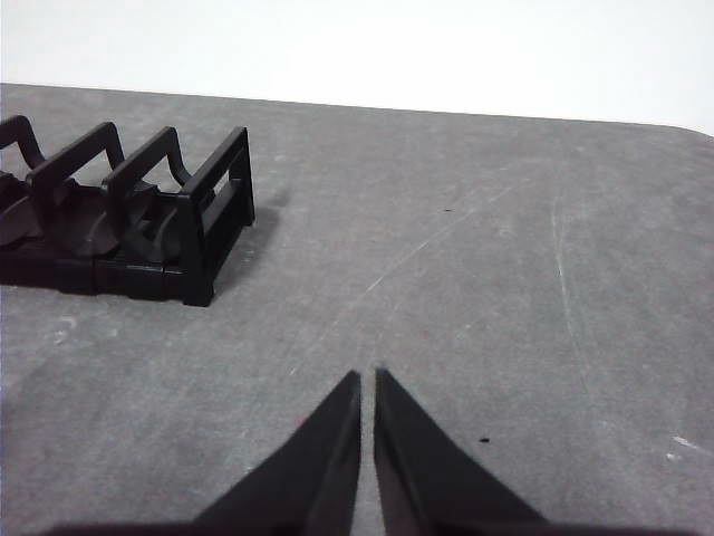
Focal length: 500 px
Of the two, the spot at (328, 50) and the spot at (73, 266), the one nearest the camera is the spot at (73, 266).
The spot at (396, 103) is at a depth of 69 cm.
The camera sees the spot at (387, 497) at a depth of 10 cm.
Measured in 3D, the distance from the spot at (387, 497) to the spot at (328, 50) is 65 cm.
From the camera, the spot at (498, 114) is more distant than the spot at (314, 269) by 33 cm.
